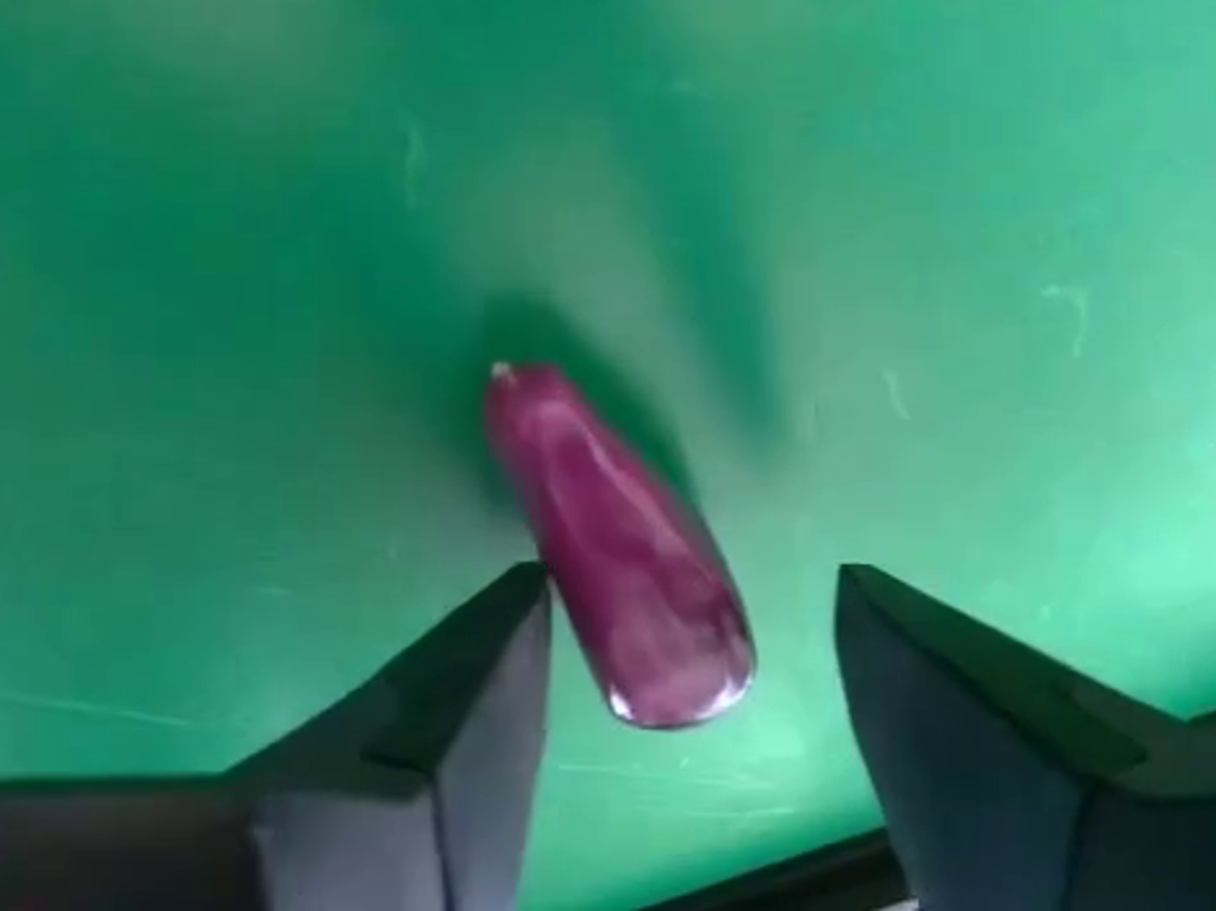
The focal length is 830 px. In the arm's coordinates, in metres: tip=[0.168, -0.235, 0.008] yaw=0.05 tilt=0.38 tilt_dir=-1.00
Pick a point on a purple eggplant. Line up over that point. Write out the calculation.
Purple eggplant: at (622, 539)
Spot straight below the gripper: (693, 595)
Offset right in the image ≈ -0.010 m
Offset up in the image ≈ 0.018 m
Image right, in the arm's axes = (cos(yaw), sin(yaw)) = (cos(0.05), sin(0.05)) = (0.999, 0.050)
Image up, in the arm's axes = (-sin(yaw), cos(yaw)) = (-0.050, 0.999)
Move = offset right · image right + offset up · image up = -0.010 · (0.999, 0.050) + 0.018 · (-0.050, 0.999) = (-0.011, 0.017) m
Target = tip + move = (0.168, -0.235) + (-0.011, 0.017) = (0.157, -0.218) m
Distance to move = √((-0.011)² + 0.017²) = 0.02025 m
Lined up before moving (within 0.02 m)? 0.02025 ≥ 0.02, so no
